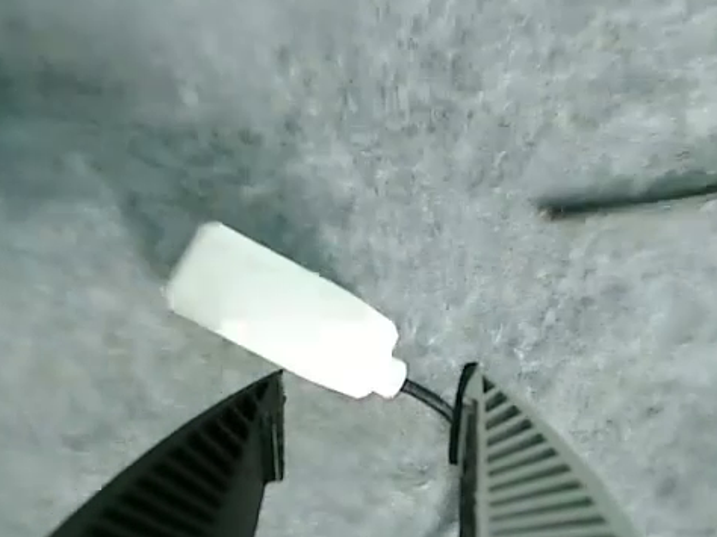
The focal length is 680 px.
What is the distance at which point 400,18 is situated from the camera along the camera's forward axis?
0.160 metres

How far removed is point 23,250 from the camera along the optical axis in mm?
169

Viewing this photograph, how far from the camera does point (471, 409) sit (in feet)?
0.379

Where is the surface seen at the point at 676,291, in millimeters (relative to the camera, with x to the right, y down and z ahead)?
(76, 6, 168)

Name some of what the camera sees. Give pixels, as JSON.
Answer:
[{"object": "black cord", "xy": [428, 398]}]

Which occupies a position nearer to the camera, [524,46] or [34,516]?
[524,46]

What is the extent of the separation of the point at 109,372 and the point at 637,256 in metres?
0.134

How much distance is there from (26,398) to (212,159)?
0.081 metres

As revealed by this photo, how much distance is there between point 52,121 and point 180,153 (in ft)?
0.106

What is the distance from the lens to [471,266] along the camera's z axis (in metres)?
0.168

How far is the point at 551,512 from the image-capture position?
90mm

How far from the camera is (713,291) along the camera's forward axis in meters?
0.168

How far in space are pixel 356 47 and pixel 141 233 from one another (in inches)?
2.69

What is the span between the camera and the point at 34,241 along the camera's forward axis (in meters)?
0.168

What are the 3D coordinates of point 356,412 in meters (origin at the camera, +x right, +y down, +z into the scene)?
(-0.001, 0.037, 0.174)

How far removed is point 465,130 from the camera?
0.535 feet
